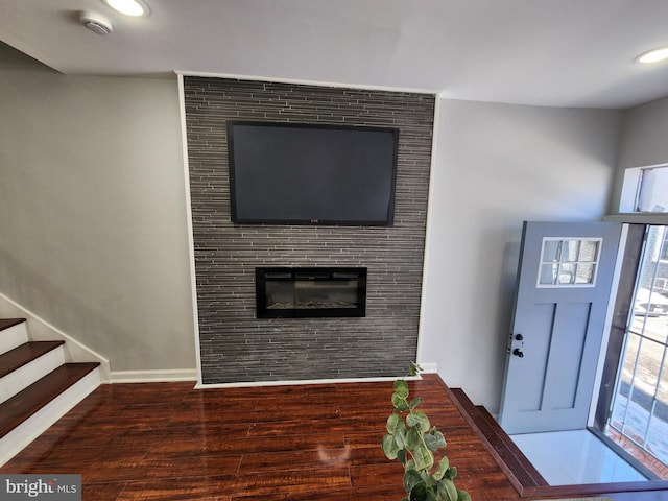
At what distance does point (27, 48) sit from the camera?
1.54 meters

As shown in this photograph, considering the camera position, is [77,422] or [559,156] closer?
[77,422]

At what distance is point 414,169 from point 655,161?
188 cm

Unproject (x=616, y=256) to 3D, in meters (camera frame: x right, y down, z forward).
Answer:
(2.46, 0.05, 2.20)

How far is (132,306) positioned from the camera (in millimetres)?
2127

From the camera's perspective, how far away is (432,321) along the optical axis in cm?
234

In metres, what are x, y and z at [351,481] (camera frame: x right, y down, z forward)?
(0.10, 1.28, 1.40)

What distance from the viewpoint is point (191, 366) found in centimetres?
224

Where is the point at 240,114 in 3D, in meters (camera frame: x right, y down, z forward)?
(-0.70, -1.02, 1.89)

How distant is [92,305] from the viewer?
6.89ft

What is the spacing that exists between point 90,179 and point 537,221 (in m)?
3.61

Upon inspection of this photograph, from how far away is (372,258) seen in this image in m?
2.15

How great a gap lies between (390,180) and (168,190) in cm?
179

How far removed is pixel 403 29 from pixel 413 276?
5.49 ft

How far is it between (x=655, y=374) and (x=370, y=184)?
2.87 m

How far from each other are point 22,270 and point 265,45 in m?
2.55

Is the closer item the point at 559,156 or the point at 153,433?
the point at 153,433

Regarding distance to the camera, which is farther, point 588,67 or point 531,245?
point 531,245

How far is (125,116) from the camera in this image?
75.6 inches

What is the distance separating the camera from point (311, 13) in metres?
1.20

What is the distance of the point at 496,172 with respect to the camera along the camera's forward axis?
2189mm
